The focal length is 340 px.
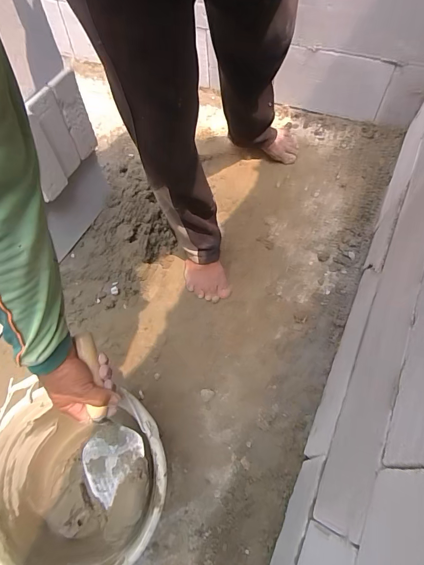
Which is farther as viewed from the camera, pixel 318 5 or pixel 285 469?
pixel 318 5

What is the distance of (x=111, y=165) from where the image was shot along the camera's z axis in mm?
1123

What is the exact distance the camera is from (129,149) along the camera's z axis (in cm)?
115.0

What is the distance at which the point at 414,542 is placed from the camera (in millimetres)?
237

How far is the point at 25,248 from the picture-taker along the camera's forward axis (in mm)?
341

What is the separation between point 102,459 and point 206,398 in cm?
29.6

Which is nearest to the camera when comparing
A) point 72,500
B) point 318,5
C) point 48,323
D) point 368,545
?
point 368,545

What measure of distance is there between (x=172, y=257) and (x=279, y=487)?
1.983 feet

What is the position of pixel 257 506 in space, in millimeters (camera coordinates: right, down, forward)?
(89, 438, 667)

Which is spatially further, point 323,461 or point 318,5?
point 318,5

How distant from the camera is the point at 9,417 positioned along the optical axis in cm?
57.2

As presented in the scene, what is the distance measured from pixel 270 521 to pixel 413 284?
518 mm

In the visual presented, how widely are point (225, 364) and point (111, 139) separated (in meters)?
0.882

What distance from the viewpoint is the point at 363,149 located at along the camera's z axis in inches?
42.61

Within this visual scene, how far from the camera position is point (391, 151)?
105.2cm

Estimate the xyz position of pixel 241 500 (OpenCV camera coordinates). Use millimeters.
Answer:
(59, 434, 679)

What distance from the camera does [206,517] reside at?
680mm

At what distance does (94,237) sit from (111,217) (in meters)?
0.077

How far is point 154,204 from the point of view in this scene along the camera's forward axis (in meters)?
0.961

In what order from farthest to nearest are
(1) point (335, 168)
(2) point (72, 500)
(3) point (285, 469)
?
(1) point (335, 168) > (3) point (285, 469) > (2) point (72, 500)

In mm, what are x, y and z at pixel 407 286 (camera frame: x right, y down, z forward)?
(269, 5, 471)

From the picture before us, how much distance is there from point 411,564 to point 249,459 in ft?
1.690

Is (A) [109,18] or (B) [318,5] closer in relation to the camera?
(A) [109,18]
